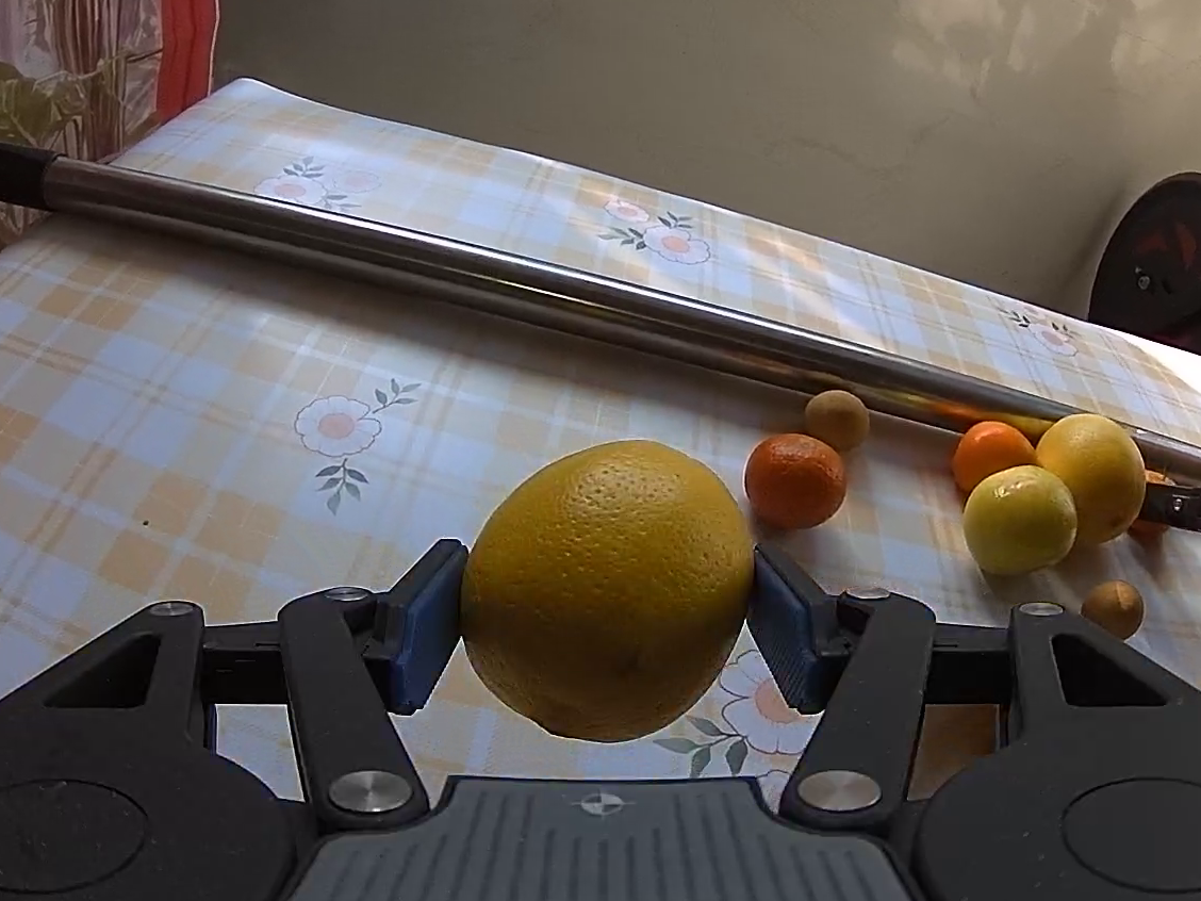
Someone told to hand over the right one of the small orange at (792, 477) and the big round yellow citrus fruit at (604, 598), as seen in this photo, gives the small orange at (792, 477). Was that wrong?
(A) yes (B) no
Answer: B
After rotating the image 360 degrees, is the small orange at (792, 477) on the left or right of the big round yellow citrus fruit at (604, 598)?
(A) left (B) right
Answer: B
